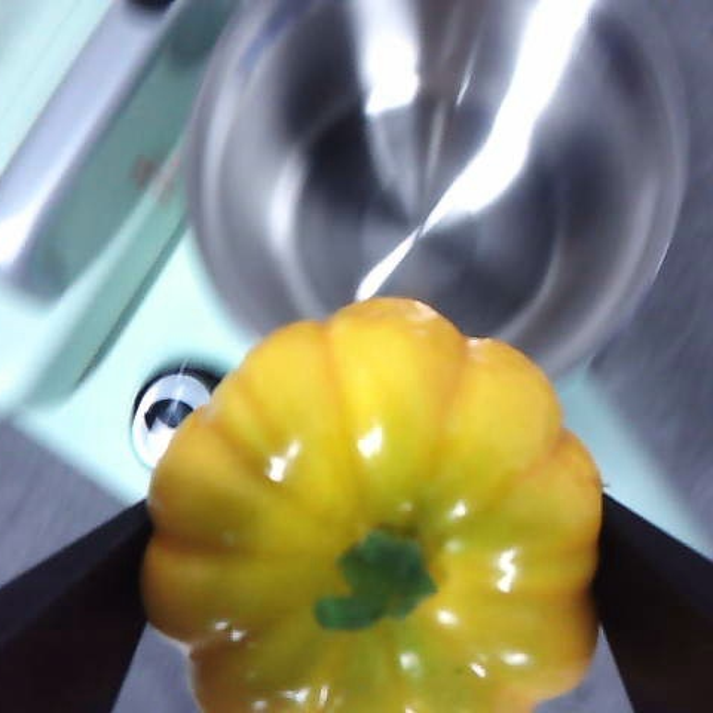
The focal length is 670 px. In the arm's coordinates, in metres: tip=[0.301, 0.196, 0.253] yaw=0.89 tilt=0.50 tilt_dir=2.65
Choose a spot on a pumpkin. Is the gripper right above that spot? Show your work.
Pumpkin: pixel (373, 514)
Spot straight below the gripper: (375, 515)
Error right in the image: about 0.002 m
Error up in the image: about 0.003 m
Image right, in the arm's axes = (cos(yaw), sin(yaw)) = (cos(0.89), sin(0.89)) = (0.629, 0.777)
Image up, in the arm's axes = (-sin(yaw), cos(yaw)) = (-0.777, 0.629)
Move = error right * image right + error up * image up = 0.002 * (0.629, 0.777) + 0.003 * (-0.777, 0.629) = (-0.001, 0.003) m
Target = tip + move = (0.301, 0.196) + (-0.001, 0.003) = (0.300, 0.199) m
Length of the move = sqrt((-0.001)^2 + 0.003^2) = 0.003 m
Lined up (within 0.02 m)? 0.003 < 0.02, so yes
